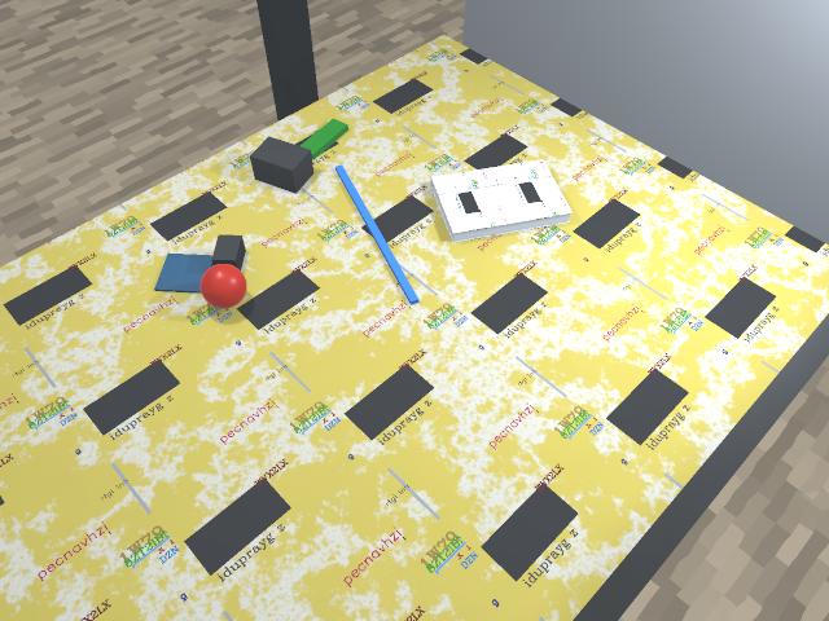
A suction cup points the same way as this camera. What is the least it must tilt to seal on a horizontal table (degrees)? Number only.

38

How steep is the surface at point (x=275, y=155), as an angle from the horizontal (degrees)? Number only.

1

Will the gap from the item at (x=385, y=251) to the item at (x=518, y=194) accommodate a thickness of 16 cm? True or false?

false

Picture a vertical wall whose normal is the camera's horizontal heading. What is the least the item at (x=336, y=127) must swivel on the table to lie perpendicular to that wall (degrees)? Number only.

33

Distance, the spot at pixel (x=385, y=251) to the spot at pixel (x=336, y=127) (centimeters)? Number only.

28

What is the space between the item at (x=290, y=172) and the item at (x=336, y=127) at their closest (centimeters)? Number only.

3

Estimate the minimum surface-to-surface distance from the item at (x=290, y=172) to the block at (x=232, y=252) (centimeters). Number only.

13

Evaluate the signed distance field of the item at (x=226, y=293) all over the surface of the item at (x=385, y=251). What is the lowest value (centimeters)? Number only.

19

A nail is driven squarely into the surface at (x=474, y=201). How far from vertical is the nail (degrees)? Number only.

0

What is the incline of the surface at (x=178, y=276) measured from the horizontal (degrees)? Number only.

0

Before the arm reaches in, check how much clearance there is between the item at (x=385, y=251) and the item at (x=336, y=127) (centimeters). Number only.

4

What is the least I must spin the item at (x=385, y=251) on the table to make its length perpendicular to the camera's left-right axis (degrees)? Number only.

24

